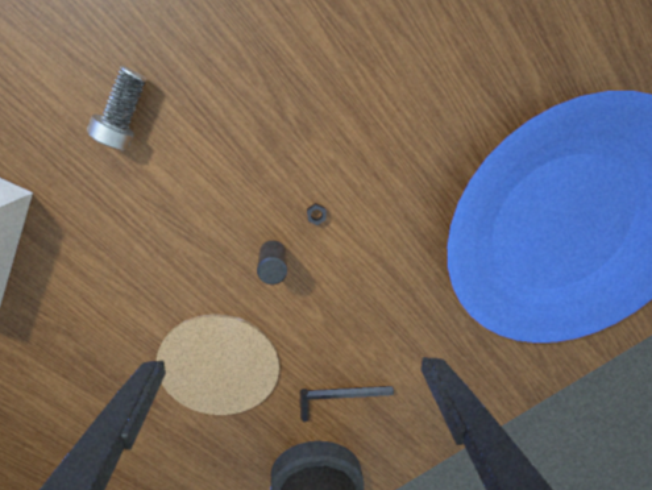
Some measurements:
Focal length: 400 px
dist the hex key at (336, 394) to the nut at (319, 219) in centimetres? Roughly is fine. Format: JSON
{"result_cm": 16}
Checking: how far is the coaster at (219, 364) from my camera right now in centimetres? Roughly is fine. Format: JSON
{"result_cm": 32}
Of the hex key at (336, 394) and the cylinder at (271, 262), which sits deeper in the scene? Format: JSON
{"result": "hex key"}
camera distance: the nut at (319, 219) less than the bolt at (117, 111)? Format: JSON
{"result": false}
